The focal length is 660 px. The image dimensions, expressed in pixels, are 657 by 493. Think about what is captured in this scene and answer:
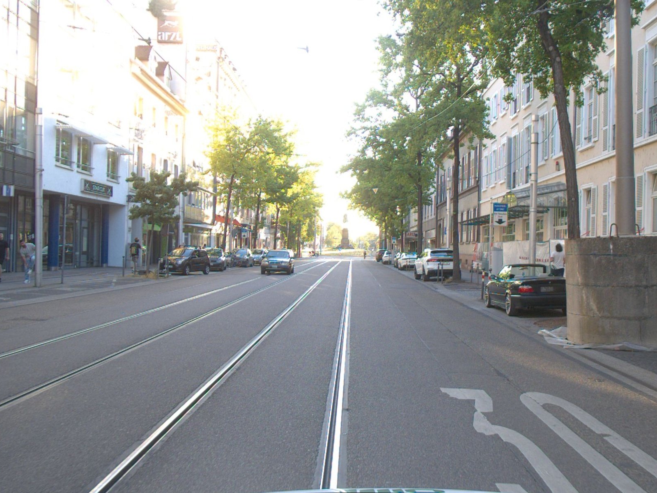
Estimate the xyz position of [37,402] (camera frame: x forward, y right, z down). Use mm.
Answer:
(6390, -2736, 1403)

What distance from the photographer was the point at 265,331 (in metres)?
12.0

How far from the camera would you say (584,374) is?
8.50 metres

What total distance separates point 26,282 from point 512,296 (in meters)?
17.7

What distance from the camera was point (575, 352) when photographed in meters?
10.4

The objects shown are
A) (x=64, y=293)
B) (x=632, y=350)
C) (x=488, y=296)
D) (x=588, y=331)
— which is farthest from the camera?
(x=64, y=293)

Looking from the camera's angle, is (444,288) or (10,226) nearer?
(444,288)

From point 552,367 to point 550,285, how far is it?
7.73 metres

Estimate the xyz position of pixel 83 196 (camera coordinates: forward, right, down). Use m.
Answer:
(34.43, -12.48, -2.42)

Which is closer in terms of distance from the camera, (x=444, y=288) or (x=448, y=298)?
(x=448, y=298)

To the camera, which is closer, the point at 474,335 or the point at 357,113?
the point at 474,335

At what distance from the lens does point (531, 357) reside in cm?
968

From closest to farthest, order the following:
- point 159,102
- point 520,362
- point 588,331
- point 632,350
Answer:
point 520,362 < point 632,350 < point 588,331 < point 159,102

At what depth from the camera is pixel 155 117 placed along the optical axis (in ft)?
152

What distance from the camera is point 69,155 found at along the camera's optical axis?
109 ft

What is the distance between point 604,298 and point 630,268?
0.66 m

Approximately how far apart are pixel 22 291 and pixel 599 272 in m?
17.6

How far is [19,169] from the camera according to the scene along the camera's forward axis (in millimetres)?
28492

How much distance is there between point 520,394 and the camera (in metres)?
7.17

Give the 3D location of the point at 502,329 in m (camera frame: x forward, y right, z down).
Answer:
(13.23, 3.50, 1.60)

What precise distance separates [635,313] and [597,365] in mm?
2257

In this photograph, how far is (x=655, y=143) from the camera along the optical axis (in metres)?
20.1

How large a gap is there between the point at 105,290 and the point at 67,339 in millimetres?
12986
